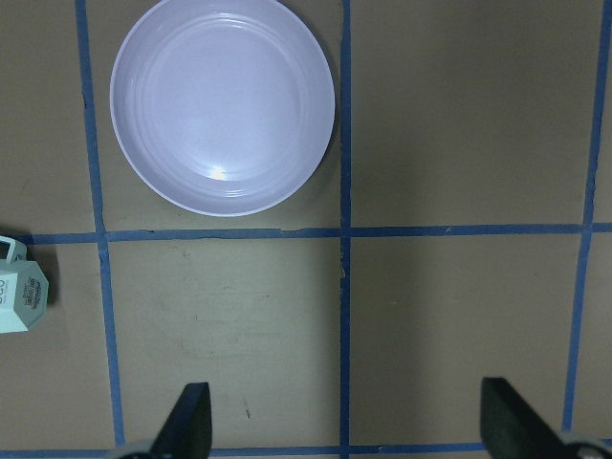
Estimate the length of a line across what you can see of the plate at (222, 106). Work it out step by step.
True span ≈ 20.2 cm
Opposite edges: (110, 108), (335, 108)
Span in the image = 335 - 110 = 225 px
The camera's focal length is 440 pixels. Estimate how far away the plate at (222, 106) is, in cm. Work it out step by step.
Distance from the camera = focal length * true span / span in the image = 440 * 20.2 / 225 = 39.5 cm
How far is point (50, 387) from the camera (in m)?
0.468
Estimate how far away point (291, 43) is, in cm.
40.0
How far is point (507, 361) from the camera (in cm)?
46.7
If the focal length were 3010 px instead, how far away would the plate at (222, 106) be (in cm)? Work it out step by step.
Distance from the camera = focal length * true span / span in the image = 3010 * 20.2 / 225 = 270.2 cm
